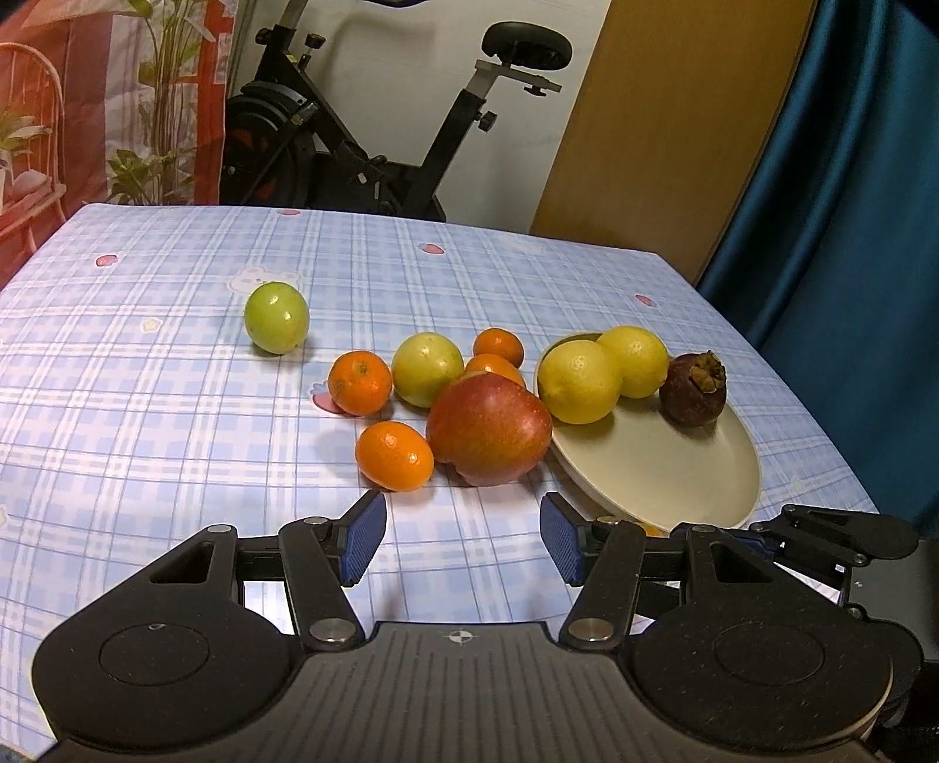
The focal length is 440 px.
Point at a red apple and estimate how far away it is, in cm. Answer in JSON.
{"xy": [487, 427], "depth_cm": 22.0}
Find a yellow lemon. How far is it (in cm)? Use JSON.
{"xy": [578, 377], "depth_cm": 27.3}
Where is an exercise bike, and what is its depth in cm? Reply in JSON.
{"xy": [272, 162], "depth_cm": 97.9}
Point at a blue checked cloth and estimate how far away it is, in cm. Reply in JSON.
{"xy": [145, 422], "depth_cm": 20.7}
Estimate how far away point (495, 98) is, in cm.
104.1
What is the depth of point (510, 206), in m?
1.241
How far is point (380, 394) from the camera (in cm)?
25.0
